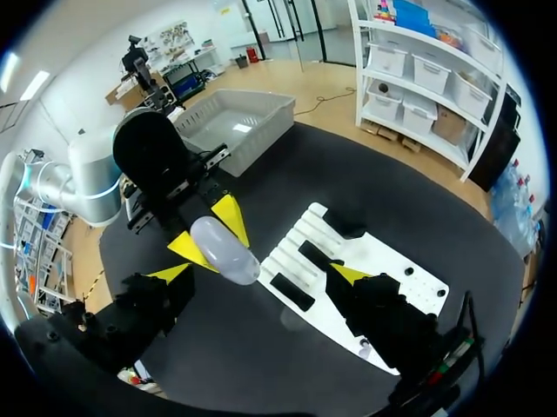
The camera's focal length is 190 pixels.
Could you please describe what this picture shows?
A fisheye view of a robotics workspace shows a gripper with yellow fingertips holding a smooth, pale rounded object above a dark table, with a white slotted plate, a grey bin and shelves of containers around it.

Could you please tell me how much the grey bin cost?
Sorry, the photo can't tell me that.

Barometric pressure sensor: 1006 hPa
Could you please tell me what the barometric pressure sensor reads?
The barometric pressure sensor reads 1006 hPa.

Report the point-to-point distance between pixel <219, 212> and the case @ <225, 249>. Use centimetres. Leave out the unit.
5.8

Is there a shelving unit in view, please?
Yes, there is.

